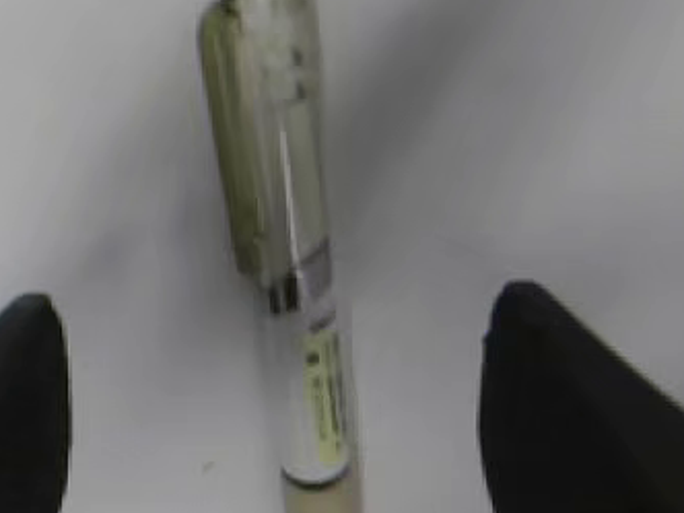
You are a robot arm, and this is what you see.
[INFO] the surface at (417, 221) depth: 15.4 cm
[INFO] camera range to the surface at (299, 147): 14.1 cm
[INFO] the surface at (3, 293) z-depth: 15.7 cm
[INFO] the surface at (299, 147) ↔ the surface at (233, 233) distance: 1.8 cm
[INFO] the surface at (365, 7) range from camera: 13.7 cm
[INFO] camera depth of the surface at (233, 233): 15.0 cm
